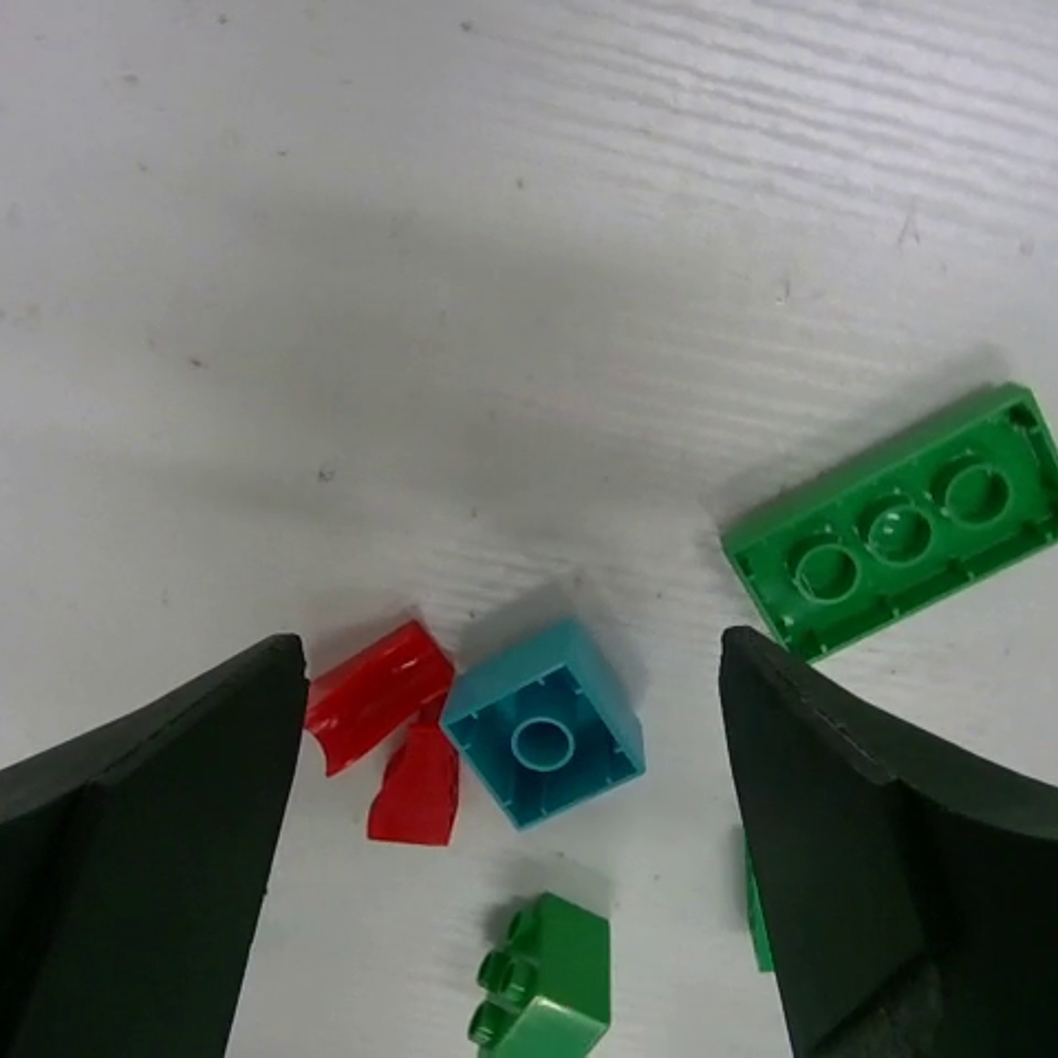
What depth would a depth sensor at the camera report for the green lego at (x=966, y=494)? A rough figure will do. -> 7in
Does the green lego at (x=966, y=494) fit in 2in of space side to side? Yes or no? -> yes
